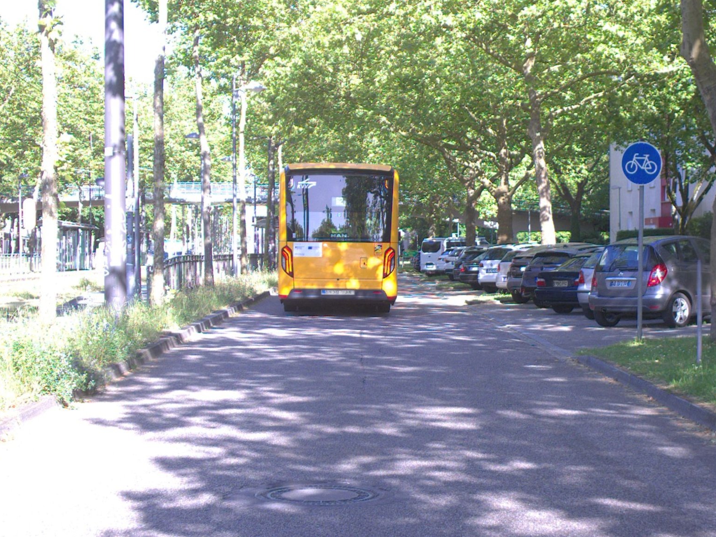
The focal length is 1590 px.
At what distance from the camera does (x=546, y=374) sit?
1791 cm

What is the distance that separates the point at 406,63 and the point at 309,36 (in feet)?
32.6

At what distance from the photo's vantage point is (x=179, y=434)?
12.3 metres

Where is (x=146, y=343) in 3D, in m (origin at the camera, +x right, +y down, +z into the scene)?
(-2.48, 0.87, 18.62)

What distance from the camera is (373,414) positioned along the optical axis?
1394 cm

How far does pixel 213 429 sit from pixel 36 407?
4.87 ft

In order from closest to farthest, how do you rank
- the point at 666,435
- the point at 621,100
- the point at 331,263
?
1. the point at 666,435
2. the point at 331,263
3. the point at 621,100

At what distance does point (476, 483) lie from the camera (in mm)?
9924

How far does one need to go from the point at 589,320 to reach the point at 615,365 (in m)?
11.1

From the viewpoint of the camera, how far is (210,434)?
12.1m

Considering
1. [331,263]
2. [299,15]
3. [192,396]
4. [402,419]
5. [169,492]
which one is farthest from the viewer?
[299,15]

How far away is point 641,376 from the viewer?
16772 millimetres

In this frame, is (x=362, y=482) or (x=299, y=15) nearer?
(x=362, y=482)

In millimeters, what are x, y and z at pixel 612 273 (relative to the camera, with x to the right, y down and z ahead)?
(4505, 92, 28051)

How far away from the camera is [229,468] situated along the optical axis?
10591 mm

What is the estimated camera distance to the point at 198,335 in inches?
968

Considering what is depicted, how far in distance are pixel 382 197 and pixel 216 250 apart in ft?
40.7

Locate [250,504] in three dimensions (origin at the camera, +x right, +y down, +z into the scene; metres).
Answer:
(-0.61, 1.34, 9.07)

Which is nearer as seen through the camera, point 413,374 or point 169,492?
point 169,492

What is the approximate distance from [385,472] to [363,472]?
0.15 meters

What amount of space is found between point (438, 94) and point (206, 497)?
4582 centimetres

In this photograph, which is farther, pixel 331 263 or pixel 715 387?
pixel 331 263

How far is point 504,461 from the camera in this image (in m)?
11.0
